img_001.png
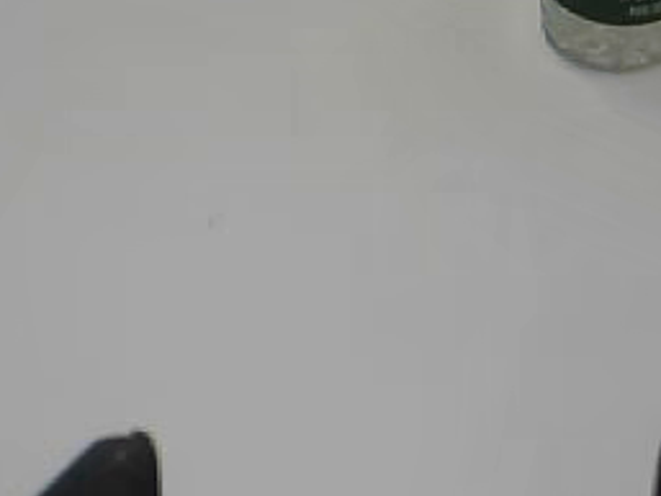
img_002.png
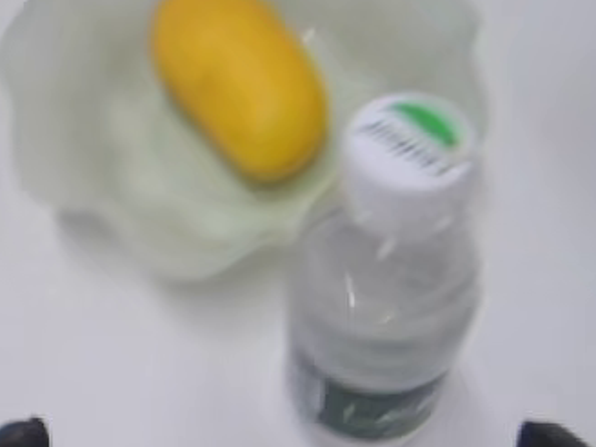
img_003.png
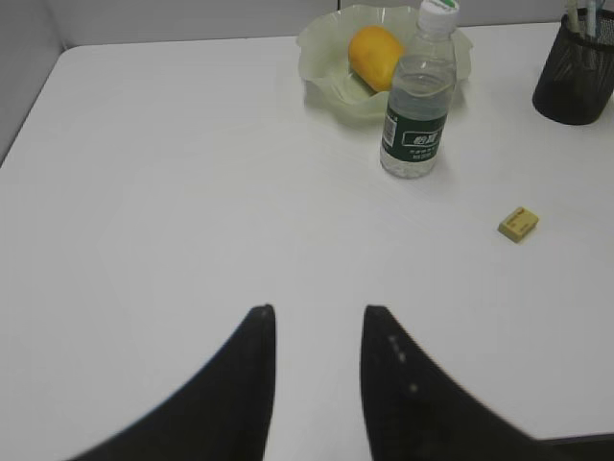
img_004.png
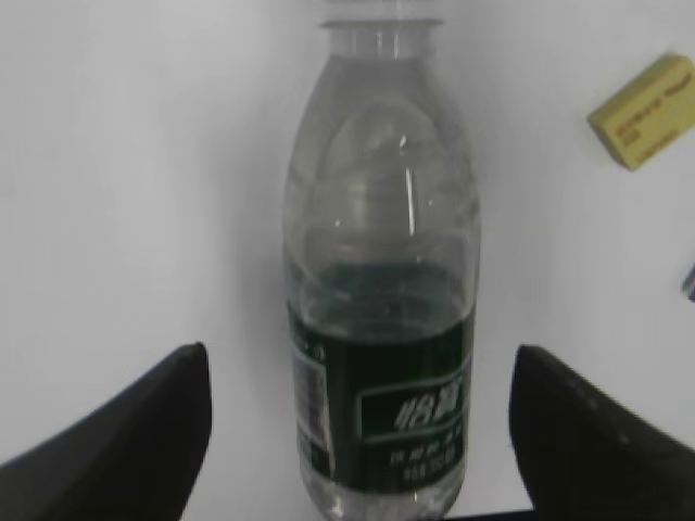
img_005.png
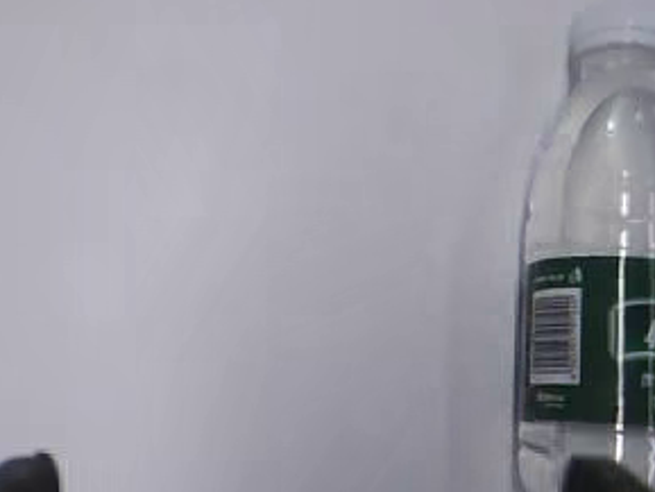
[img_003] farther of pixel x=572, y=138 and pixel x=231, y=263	Pixel x=572, y=138.
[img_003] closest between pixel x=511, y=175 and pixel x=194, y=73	Pixel x=511, y=175.
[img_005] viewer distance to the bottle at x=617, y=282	36.4 cm.
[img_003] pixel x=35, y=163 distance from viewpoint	51.3 cm.
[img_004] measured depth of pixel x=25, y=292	19.5 cm.
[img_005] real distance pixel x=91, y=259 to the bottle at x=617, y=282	18.6 cm.
